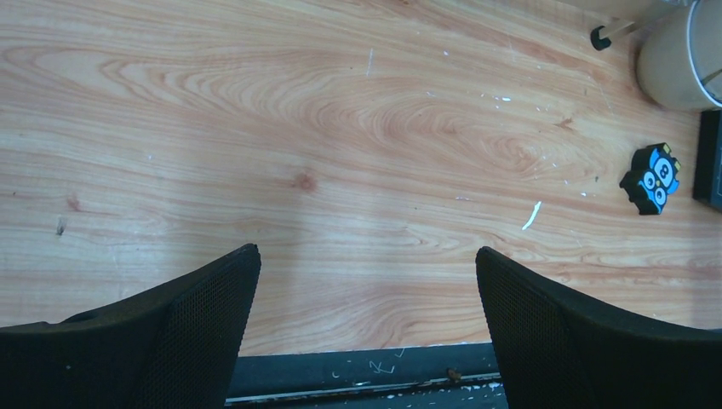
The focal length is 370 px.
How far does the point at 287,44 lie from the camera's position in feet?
0.825

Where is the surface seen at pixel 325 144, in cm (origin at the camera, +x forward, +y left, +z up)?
(25.9, 2.9, 4.5)

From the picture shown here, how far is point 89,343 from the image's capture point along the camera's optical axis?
6.0cm

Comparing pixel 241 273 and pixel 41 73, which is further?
pixel 41 73

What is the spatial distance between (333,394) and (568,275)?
239 mm

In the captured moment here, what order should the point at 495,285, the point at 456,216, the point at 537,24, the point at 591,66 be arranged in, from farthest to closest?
the point at 591,66 > the point at 537,24 > the point at 456,216 > the point at 495,285

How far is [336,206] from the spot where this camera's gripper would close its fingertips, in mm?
114

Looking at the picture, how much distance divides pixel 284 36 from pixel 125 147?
124 mm

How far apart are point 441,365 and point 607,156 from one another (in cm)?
26.9

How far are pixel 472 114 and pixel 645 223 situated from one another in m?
0.247

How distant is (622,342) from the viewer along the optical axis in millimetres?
64

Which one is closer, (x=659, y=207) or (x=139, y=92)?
(x=139, y=92)

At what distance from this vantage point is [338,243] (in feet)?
0.852

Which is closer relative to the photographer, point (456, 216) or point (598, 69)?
point (456, 216)

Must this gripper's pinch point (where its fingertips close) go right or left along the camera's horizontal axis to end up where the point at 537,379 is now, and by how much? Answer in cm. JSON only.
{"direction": "right", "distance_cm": 4.5}

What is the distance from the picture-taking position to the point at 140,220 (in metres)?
0.214

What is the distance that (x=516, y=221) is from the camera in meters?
0.323

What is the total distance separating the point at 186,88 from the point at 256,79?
1.70 inches

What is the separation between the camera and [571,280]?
34.6 cm

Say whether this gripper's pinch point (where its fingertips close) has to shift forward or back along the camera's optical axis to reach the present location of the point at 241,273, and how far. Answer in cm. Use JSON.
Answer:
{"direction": "back", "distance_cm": 1.9}

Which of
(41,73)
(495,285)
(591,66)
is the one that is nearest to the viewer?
(495,285)

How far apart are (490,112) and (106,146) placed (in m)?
0.282

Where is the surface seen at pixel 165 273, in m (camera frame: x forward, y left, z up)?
(0.217, 0.120, -0.039)

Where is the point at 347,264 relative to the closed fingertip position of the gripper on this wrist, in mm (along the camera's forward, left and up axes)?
(112, 13, -21)

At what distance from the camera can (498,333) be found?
0.124 metres

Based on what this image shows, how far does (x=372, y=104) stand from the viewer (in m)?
0.274

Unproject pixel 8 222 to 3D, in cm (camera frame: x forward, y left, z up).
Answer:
(19.1, 18.8, -0.8)
